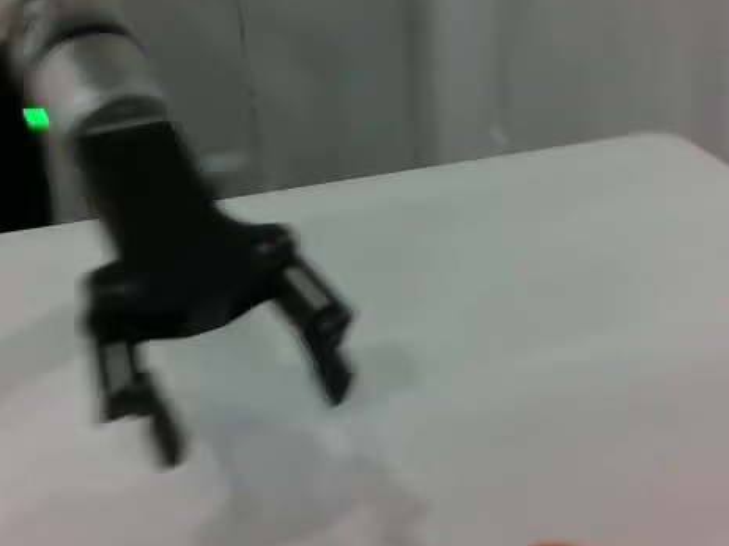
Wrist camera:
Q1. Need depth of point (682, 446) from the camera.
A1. Around 0.480 metres

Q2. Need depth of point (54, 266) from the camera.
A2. Around 0.672 metres

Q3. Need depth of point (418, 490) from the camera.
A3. Around 0.458 metres

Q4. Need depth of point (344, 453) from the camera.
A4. Around 0.483 metres

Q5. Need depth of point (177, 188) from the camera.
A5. Around 0.377 metres

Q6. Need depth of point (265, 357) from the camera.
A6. Around 0.561 metres

